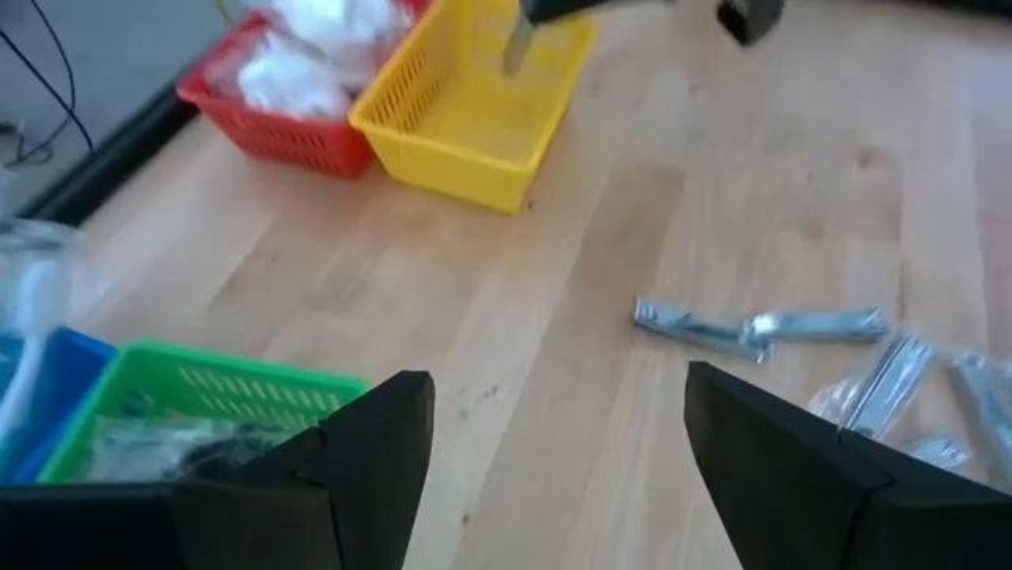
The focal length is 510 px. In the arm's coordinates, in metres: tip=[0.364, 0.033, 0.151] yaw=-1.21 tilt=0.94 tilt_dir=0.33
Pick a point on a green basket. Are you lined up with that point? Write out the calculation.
Green basket: pixel (192, 402)
Going straight down, the gripper lands at: (520, 512)
Offset right in the image ≈ -0.154 m
Offset up in the image ≈ 0.043 m
Image right, in the arm's axes = (cos(yaw), sin(yaw)) = (cos(-1.21), sin(-1.21)) = (0.353, -0.936)
Image up, in the arm's axes = (-sin(yaw), cos(yaw)) = (0.936, 0.353)
Move = offset right * image right + offset up * image up = -0.154 * (0.353, -0.936) + 0.043 * (0.936, 0.353) = (-0.014, 0.159) m
Goal = tip + move = (0.364, 0.033) + (-0.014, 0.159) = (0.350, 0.192) m
Distance to move = sqrt((-0.014)^2 + 0.159^2) = 0.160 m
Lined up (within 0.02 m)? 0.160 >= 0.02, so no
